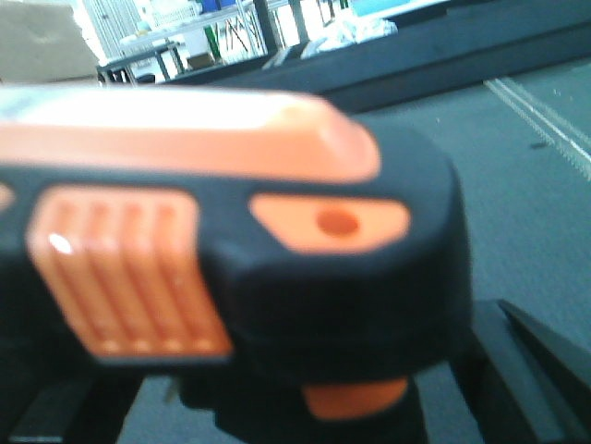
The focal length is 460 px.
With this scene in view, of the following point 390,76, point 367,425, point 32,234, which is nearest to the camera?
point 32,234

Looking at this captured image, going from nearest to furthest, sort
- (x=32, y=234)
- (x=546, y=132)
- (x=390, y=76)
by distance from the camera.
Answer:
(x=32, y=234) → (x=546, y=132) → (x=390, y=76)

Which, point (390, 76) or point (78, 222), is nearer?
point (78, 222)

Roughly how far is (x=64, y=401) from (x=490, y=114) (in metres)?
0.50

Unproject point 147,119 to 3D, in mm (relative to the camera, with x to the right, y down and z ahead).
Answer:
(-21, -13, 67)

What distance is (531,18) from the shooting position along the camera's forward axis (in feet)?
1.80

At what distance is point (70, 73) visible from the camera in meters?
0.86

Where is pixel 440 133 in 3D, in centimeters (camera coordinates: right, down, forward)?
(15.1, -8.0, 47.7)

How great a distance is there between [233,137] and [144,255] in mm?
21

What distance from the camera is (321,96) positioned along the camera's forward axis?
63.8 cm

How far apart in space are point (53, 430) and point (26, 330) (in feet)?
0.10

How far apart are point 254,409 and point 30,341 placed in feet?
0.13

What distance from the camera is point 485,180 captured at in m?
0.37

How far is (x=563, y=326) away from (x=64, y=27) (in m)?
0.93

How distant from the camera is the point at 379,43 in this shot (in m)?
0.61

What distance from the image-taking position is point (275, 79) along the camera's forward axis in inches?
24.49

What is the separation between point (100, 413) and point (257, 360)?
0.163 ft

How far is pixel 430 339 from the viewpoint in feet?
0.20

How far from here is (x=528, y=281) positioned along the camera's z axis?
26.4cm

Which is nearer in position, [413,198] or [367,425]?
[413,198]

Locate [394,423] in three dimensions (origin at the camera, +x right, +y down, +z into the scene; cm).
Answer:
(1.8, 3.8, 8.4)

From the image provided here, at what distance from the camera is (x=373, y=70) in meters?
0.60
